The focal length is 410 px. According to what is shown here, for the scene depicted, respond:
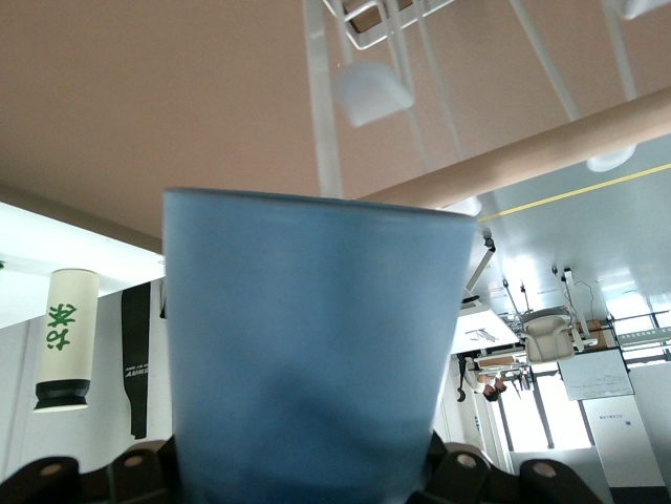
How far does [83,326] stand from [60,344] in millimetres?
40

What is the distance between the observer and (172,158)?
1.291ft

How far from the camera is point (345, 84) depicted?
0.117 meters

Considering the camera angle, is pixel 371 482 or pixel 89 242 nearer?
pixel 371 482

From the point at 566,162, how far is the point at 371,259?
96mm

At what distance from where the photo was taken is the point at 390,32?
276mm

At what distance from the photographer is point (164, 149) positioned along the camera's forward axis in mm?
380

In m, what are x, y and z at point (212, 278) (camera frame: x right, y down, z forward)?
(-0.025, 0.004, 0.081)

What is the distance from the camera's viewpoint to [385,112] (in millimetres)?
128

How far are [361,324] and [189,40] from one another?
27.3 cm

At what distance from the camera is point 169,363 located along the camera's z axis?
9.9cm

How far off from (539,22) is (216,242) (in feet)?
1.040

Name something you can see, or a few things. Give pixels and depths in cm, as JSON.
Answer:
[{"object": "white-tipped peg", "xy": [372, 90], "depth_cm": 11.9}, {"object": "light-blue cup", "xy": [308, 347], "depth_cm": 8.0}]

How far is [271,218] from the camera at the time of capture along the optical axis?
0.075 m

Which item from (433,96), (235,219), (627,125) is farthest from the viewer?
(433,96)

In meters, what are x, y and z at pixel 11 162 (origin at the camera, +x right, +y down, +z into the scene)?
(-0.304, -0.087, 0.374)

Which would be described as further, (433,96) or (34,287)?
(34,287)

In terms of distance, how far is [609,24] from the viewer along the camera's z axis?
0.300 m
